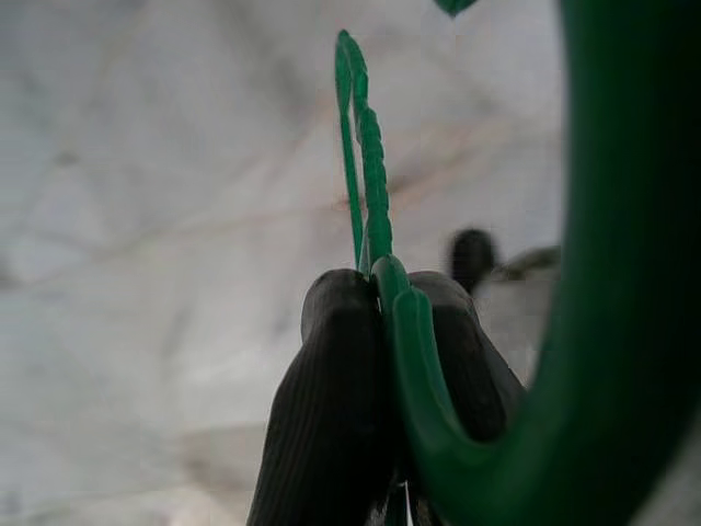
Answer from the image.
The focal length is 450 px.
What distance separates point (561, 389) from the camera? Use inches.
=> 2.8 inches
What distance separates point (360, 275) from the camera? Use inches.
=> 3.5 inches
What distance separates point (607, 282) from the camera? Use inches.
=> 3.0 inches
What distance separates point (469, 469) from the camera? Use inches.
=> 2.7 inches
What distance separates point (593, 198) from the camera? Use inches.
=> 3.3 inches
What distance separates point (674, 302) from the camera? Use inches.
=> 2.8 inches
